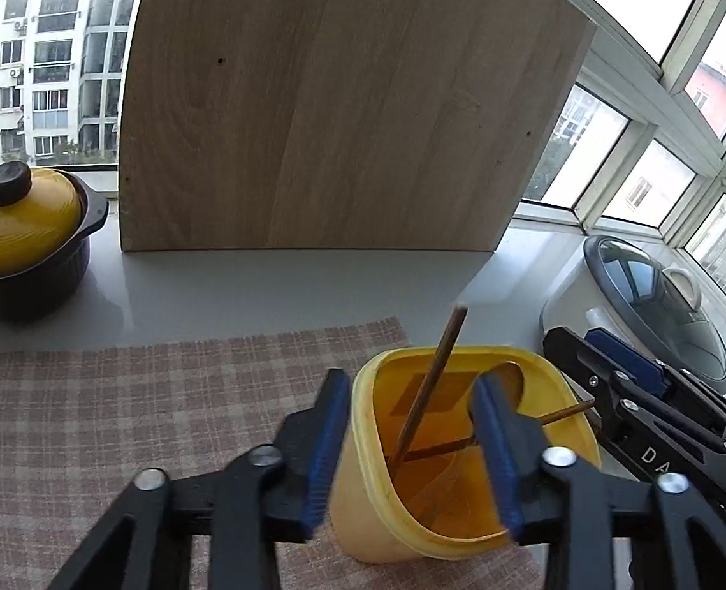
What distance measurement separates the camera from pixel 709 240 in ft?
3.621

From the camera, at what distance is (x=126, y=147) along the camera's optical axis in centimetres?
31.1

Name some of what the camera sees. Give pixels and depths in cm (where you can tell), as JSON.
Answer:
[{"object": "brown wooden chopstick", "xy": [430, 383]}, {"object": "yellow plastic tub", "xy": [561, 390], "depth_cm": 23.2}]

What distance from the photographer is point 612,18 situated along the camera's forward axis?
48.1 cm

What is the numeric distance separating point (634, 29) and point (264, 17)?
0.742m

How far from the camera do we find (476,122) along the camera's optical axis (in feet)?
1.471

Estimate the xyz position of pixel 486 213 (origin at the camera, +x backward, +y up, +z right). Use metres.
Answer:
(-0.568, 0.125, 0.187)

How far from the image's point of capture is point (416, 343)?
0.426m

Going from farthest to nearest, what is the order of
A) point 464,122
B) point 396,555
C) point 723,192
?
point 723,192
point 464,122
point 396,555

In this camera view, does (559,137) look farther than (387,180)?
Yes

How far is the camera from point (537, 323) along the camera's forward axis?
0.533 metres

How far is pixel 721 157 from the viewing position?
2.970ft

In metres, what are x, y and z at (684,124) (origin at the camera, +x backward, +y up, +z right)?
(-0.676, 0.437, 0.806)

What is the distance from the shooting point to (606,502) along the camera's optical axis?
57mm

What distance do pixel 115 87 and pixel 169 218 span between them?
20.2 cm

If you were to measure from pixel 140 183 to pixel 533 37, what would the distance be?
49.1 centimetres

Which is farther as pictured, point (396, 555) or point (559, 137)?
point (559, 137)

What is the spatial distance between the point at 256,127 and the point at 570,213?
0.811 metres
